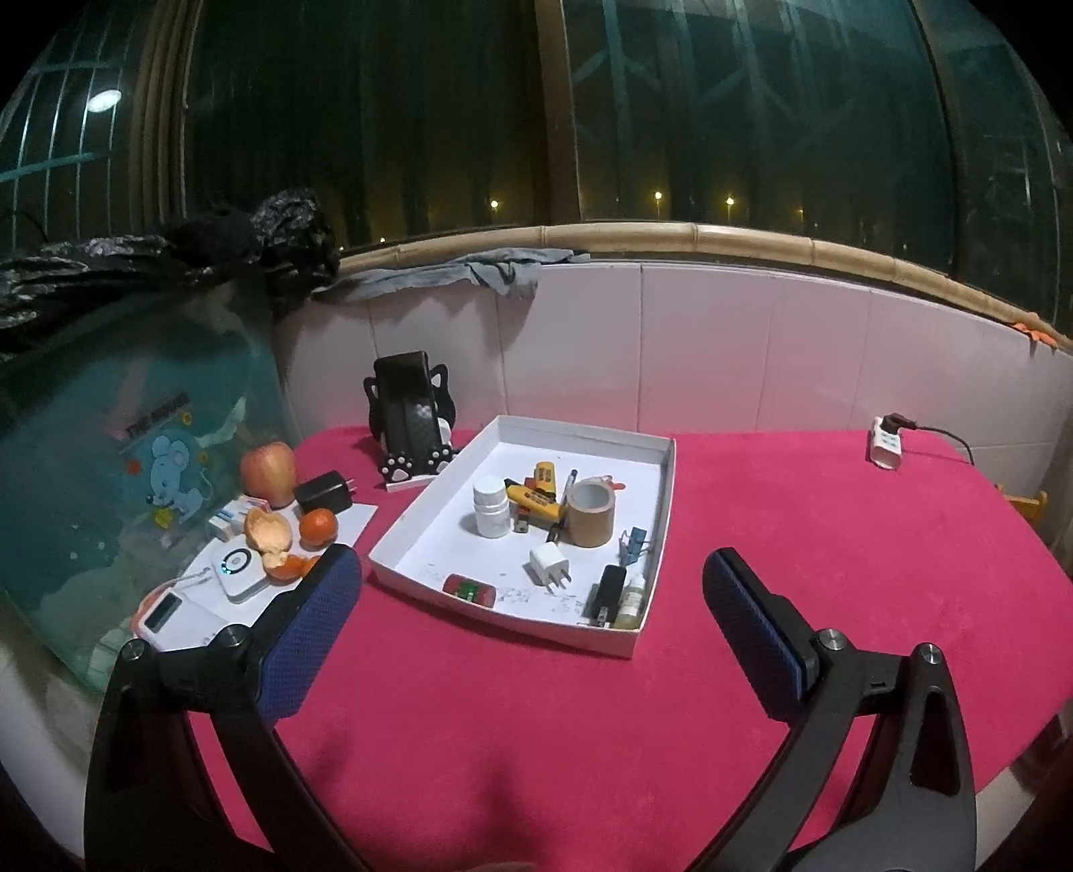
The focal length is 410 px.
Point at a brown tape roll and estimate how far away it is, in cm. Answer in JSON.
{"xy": [591, 514], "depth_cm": 37.9}
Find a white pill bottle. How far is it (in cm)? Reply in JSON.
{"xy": [491, 507], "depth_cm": 40.1}
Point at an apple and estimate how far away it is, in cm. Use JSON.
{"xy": [269, 470], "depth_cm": 43.8}
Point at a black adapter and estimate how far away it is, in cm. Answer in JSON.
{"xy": [609, 587], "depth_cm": 32.2}
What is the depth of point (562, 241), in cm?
51.8
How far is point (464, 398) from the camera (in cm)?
61.0
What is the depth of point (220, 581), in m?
0.33
